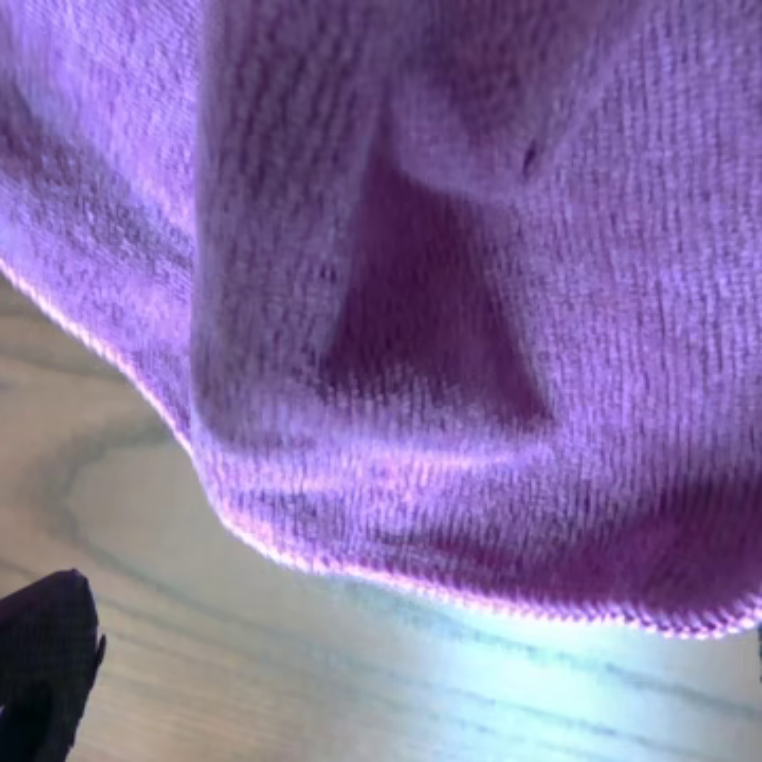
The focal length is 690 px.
Prompt: How far is the purple terry cloth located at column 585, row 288 beyond where the jaws currently end, along the gripper axis (mm)? A rough figure will do.
Response: Roughly 33mm.

Prompt: In the wrist camera image, what side-to-side and up-down translation aligns the tool tip with the purple terry cloth (mm)? A rough figure will do.
Response: 26mm to the right / 39mm up.

